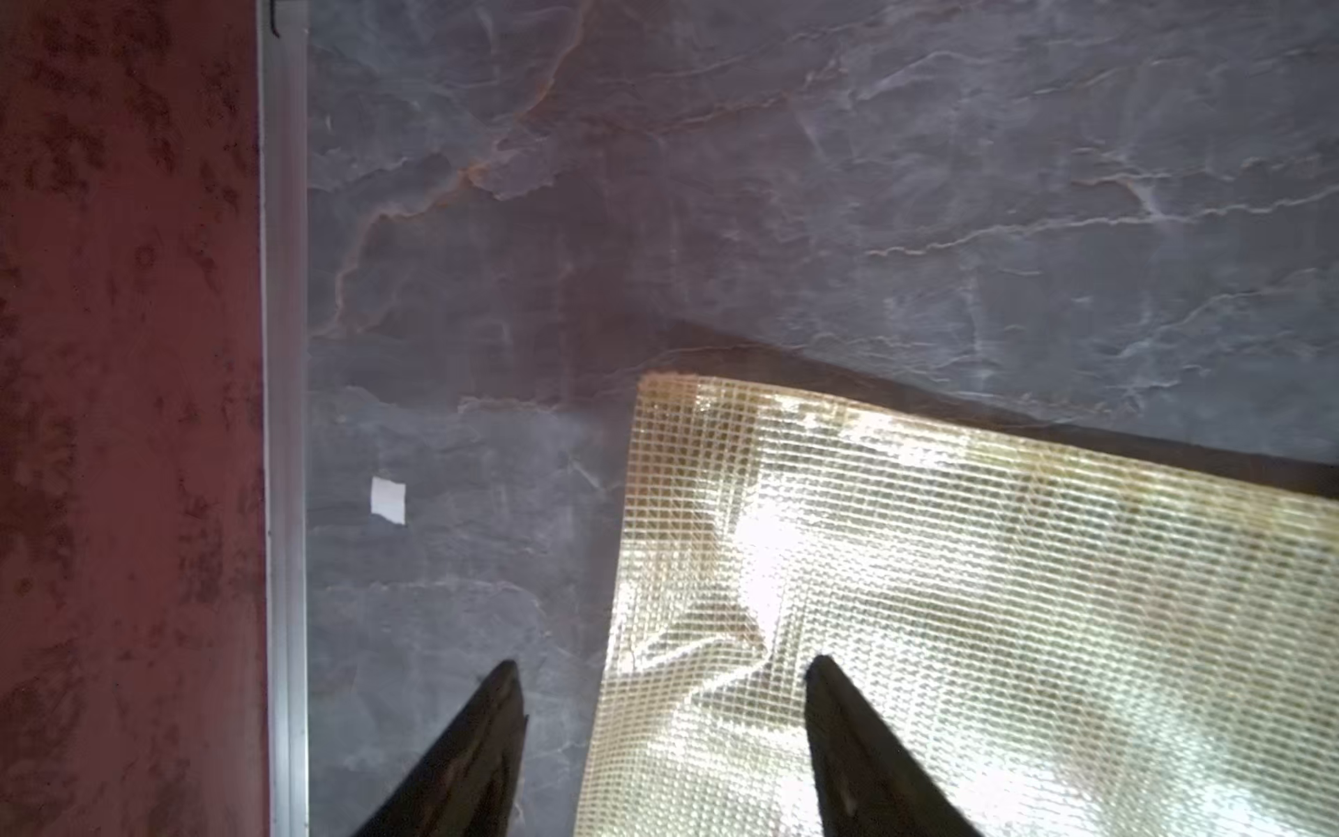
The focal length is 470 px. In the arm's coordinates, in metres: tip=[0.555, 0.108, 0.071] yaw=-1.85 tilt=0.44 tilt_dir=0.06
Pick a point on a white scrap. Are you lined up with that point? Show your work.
White scrap: pixel (389, 501)
Spot straight below the gripper: (690, 581)
Offset right in the picture ≈ -0.102 m
Offset up in the picture ≈ 0.021 m
Picture right, in the arm's axes = (cos(yaw), sin(yaw)) = (cos(-1.85), sin(-1.85)) = (-0.276, -0.961)
Picture up, in the arm's axes = (-sin(yaw), cos(yaw)) = (0.961, -0.276)
Move = offset right × picture right + offset up × picture up = -0.102 × (-0.276, -0.961) + 0.021 × (0.961, -0.276) = (0.048, 0.092) m
Target = tip + move = (0.555, 0.108) + (0.048, 0.092) = (0.603, 0.200) m
Distance to move = √(0.048² + 0.092²) = 0.104 m
Lined up (within 0.02 m)? 0.104 ≥ 0.02, so no
